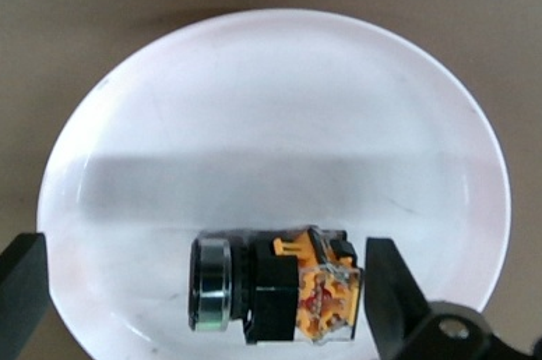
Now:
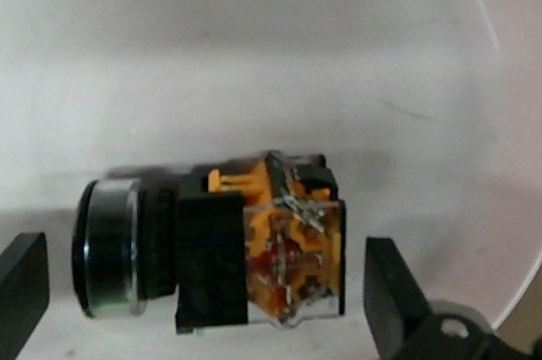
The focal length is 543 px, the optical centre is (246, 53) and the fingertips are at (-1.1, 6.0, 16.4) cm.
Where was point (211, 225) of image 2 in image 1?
[279, 278]
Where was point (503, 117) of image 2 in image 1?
[464, 217]
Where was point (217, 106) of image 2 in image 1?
[279, 193]
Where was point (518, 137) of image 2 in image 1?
[473, 230]
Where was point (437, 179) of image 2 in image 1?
[418, 252]
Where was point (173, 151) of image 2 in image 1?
[247, 220]
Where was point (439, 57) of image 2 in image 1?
[426, 176]
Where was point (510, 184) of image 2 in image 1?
[465, 260]
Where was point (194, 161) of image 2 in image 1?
[260, 228]
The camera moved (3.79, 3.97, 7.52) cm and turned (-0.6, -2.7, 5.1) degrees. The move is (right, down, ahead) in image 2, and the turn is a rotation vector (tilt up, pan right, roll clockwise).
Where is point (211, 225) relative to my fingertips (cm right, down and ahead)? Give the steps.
Same point in image 1: (279, 278)
Lens distortion: small
Corrected for the turn = (279, 278) rotated by (0.6, 2.7, -5.1) degrees = (324, 267)
Shift in x = 324 - 211 = 113 px
Pixels from centre = 324 - 246 = 78 px
Depth = (focal length * move right - pixels from centre * move ahead) / shift = (543 * 3.79 - 78 * 7.52) / 113 = (2057.97 - 586.56) / 113 = 1471.41 / 113 = 13.0 cm
Right of the camera = (x - centre x) * depth / focal length = (211 - 246) * 13.0 / 543 = -0.8 cm
Down from the camera = (y - centre y) * depth / focal length = (225 - 53) * 13.0 / 543 = 4.1 cm
Offset = (right, down, depth) - fingertips = (-0.8, 4.1, 13.0) - (-1.1, 6.0, 16.4) = (0.3, -1.9, -3.4) cm
Between the fingers? no
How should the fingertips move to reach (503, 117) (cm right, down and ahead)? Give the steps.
Same point in image 1: (464, 217)
Lens distortion: small
Corrected for the turn = (464, 217) rotated by (0.6, 2.7, -5.1) degrees = (507, 193)
Shift in y = 193 - 117 = 76 px
Pixels from centre = 193 - 53 = 140 px
Depth = (focal length * move down - pixels from centre * move ahead) / shift = (543 * 3.97 - 140 * 7.52) / 76 = (2155.71 - 1052.8) / 76 = 1102.91 / 76 = 14.5 cm
Right of the camera = (x - centre x) * depth / focal length = (503 - 246) * 14.5 / 543 = 6.9 cm
Down from the camera = (y - centre y) * depth / focal length = (117 - 53) * 14.5 / 543 = 1.7 cm
Offset = (right, down, depth) - fingertips = (6.9, 1.7, 14.5) - (-1.1, 6.0, 16.4) = (8.0, -4.3, -1.9) cm
Between the fingers? no
